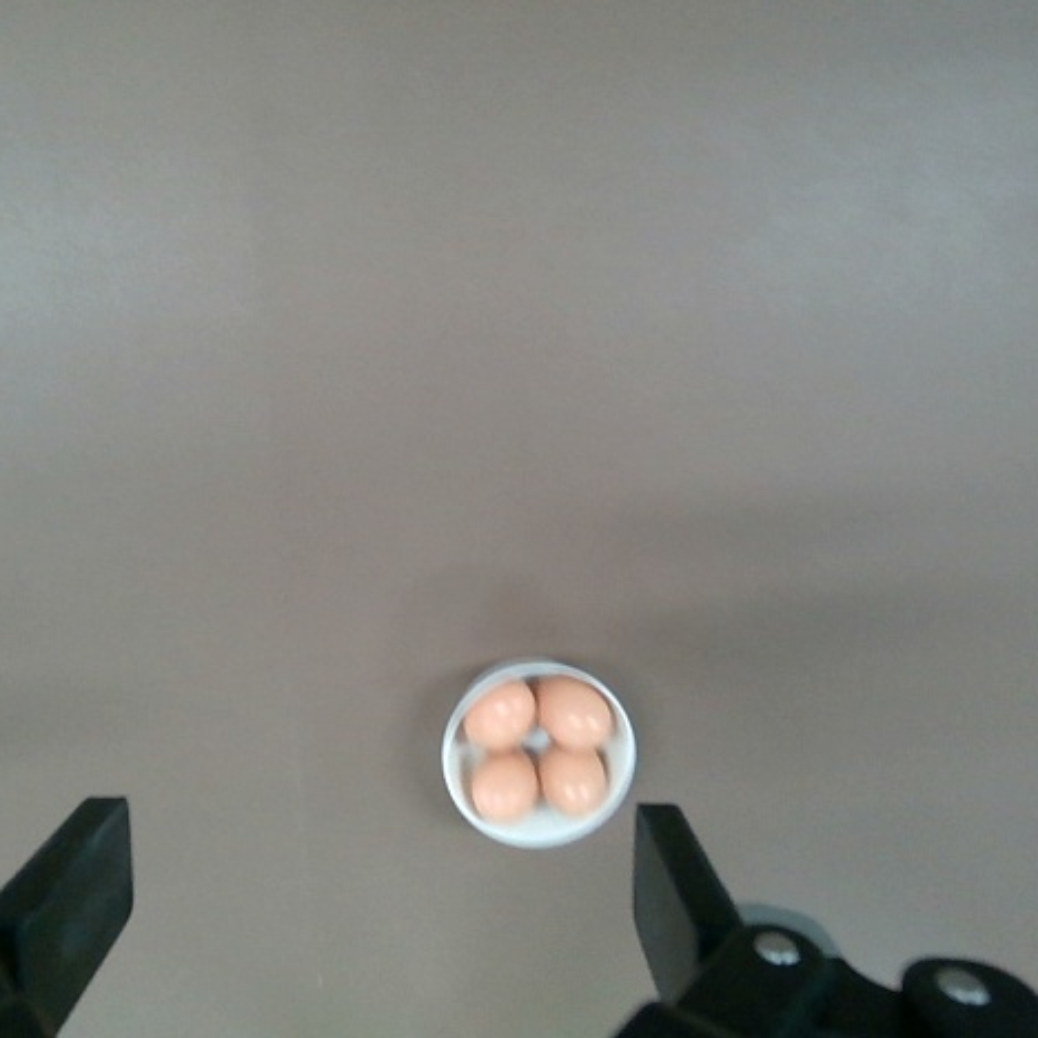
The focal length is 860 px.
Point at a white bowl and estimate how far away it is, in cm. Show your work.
Position in the image: (546, 828)
Opposite edges: (453, 713), (624, 798)
Size in pixels = √((624 − 453)² + (798 − 713)²) = 191 px
Actual size ≈ 11.9 cm
Depth = focal length × actual size ÷ size in pixels = 860 × 11.9 ÷ 191 = 53.6 cm
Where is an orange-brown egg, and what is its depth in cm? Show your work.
Position in the image: (497, 721)
Opposite edges: (477, 744), (532, 689)
Size in pixels = √((532 − 477)² + (744 − 689)²) = 78 px
Actual size ≈ 4.8 cm
Depth = focal length × actual size ÷ size in pixels = 860 × 4.8 ÷ 78 = 52.9 cm
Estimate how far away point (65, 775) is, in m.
0.556
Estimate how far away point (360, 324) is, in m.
0.514
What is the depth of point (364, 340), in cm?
51.6
